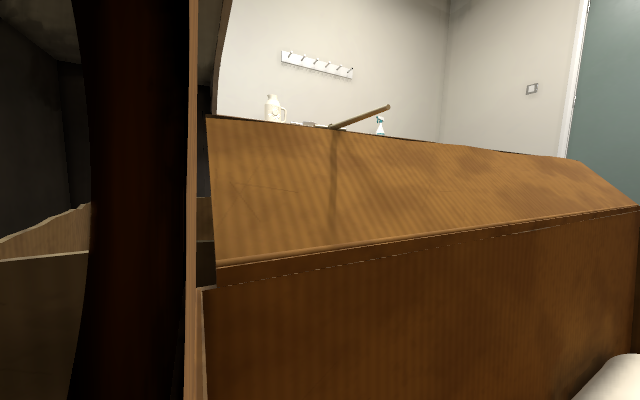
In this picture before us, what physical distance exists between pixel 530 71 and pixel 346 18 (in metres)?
1.838

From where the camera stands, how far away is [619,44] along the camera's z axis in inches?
69.78

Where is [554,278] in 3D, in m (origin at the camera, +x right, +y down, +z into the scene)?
(0.312, 0.105, 0.313)

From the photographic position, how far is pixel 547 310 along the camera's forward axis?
1.009 ft

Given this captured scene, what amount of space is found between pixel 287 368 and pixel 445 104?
3.567m

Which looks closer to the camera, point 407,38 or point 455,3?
point 407,38

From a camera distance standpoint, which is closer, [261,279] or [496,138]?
[261,279]

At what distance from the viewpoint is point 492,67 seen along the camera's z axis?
2531 millimetres

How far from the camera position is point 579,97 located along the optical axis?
6.447ft

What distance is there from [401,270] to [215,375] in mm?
136

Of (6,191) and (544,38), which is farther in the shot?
(544,38)

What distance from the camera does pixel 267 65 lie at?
6.629 ft

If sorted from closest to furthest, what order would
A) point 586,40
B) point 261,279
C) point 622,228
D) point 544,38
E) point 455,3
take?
point 261,279 → point 622,228 → point 586,40 → point 544,38 → point 455,3

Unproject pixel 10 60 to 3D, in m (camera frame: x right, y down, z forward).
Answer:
(-0.529, -0.239, 0.402)

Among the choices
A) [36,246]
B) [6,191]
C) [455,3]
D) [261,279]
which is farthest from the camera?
[455,3]

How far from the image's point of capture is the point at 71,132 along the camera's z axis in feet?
1.842

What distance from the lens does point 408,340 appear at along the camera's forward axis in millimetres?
190

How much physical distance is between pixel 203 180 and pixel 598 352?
3.097 feet

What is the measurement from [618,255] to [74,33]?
1078 mm

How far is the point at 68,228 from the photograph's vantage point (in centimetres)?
25.3

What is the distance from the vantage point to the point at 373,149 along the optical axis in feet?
0.852

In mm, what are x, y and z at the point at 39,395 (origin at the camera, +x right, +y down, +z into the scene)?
(-163, 114, 136)

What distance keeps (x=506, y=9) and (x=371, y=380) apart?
3578 mm
